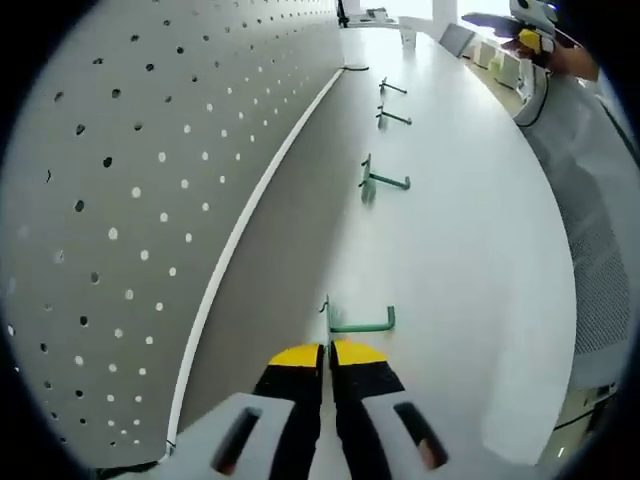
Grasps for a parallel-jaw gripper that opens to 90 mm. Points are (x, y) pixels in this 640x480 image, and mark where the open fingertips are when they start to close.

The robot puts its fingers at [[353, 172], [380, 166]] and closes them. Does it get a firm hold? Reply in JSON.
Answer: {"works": true}

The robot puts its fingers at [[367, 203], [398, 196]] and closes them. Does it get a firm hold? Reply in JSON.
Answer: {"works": false, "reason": "misses"}

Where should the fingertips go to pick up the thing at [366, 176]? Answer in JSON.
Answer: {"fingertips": [[346, 157], [379, 207]]}

